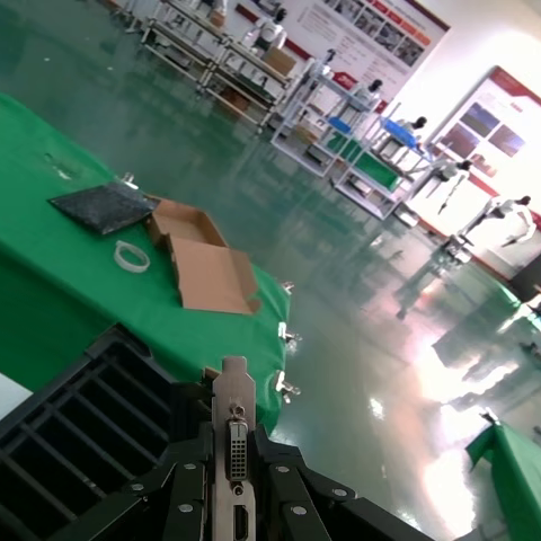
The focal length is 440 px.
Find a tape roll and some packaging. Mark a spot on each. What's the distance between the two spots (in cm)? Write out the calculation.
Tape roll: at (122, 247), depth ≈ 109.7 cm
Packaging: at (214, 273), depth ≈ 119.4 cm
Offset across the image ≈ 23.9 cm
Depth offset = 119.4 − 109.7 = 9.7 cm
Total distance = √(offset across the image² + depth offset²) = √(23.9² + 9.7²) = 25.8 cm
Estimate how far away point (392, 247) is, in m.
5.579
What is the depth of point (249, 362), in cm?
104.2
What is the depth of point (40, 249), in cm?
93.5
